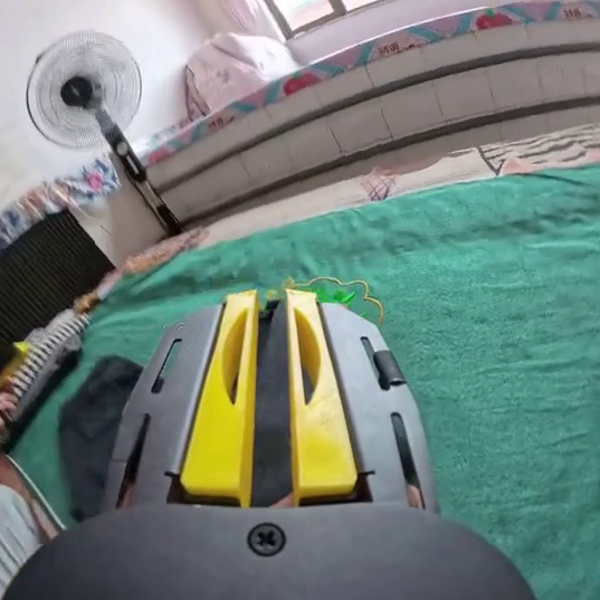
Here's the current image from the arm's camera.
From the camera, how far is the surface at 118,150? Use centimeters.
Around 149.4 centimeters.
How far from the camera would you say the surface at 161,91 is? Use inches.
Around 100.4 inches.
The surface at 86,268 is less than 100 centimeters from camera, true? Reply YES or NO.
NO
